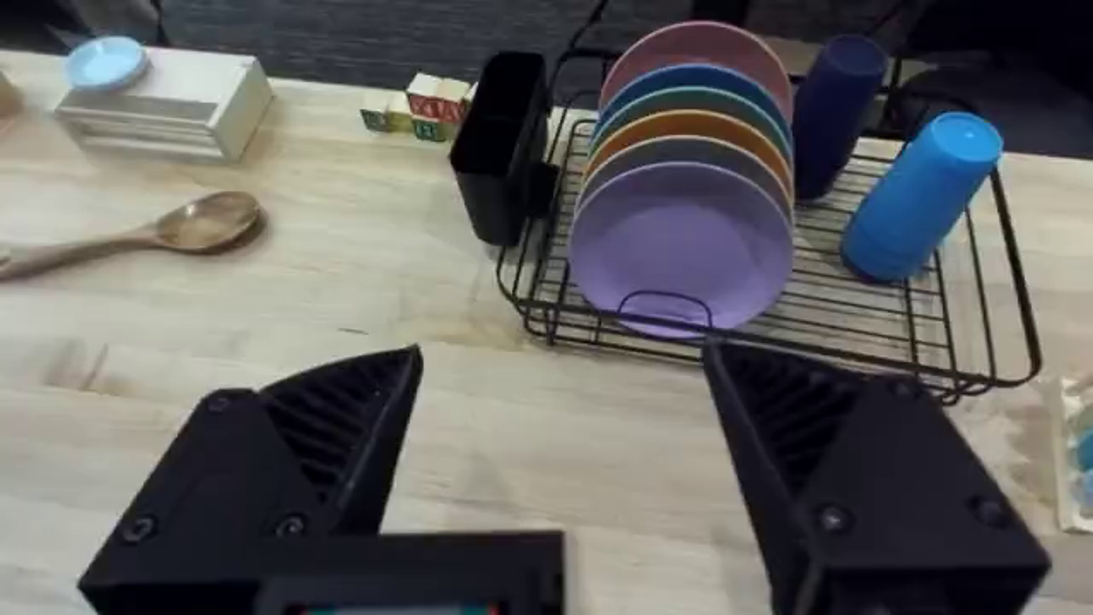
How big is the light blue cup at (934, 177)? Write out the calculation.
True size: about 15.5 cm
Endpoints: (863, 274), (979, 118)
Apparent size = sqrt((979 - 863)^2 + (274 - 118)^2) = 194 px
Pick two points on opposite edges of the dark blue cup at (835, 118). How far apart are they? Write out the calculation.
True size: about 6.2 cm
Endpoints: (794, 101), (860, 129)
Apparent size = sqrt((860 - 794)^2 + (129 - 101)^2) = 72 px
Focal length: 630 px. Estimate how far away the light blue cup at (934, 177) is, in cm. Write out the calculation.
Distance = focal length * true size / apparent size = 630 * 15.5 / 194 = 50.3 cm
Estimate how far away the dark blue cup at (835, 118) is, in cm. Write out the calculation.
Distance = focal length * true size / apparent size = 630 * 6.2 / 72 = 54.2 cm
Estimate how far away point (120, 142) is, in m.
0.68
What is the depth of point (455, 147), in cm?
51.1
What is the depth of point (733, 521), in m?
0.47
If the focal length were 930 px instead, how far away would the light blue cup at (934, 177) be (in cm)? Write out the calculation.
Distance = focal length * true size / apparent size = 930 * 15.5 / 194 = 74.3 cm
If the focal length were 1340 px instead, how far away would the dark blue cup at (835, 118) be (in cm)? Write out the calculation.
Distance = focal length * true size / apparent size = 1340 * 6.2 / 72 = 115.4 cm
